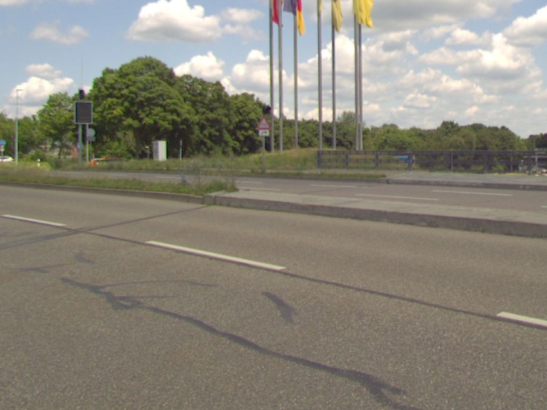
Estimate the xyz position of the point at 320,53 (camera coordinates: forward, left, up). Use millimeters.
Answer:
(51229, -3700, 11872)

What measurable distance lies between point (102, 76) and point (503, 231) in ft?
234

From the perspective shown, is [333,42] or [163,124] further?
[163,124]

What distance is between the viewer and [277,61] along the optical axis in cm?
5250

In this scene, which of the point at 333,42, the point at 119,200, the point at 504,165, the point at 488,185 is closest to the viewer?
the point at 119,200

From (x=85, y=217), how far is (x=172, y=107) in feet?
205

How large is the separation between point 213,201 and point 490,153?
17023 millimetres

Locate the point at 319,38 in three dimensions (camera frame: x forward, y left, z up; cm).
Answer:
(5114, -369, 1311)

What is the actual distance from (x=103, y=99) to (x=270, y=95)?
85.4 ft

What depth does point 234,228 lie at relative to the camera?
1060cm

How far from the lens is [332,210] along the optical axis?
1171 cm

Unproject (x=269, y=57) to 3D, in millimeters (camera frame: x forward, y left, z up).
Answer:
(55990, 313, 12524)

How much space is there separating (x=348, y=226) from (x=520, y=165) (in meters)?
18.7

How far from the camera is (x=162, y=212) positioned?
13.5 m

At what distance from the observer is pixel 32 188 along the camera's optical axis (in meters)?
23.0

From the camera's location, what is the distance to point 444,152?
2951cm

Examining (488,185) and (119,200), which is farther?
(488,185)

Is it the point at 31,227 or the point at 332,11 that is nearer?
the point at 31,227

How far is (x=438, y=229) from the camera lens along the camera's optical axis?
946 cm

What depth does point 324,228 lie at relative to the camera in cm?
1005

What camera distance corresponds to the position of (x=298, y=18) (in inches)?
2296

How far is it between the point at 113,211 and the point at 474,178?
16652 mm

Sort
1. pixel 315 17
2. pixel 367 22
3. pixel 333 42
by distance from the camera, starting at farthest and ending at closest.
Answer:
pixel 333 42 → pixel 367 22 → pixel 315 17
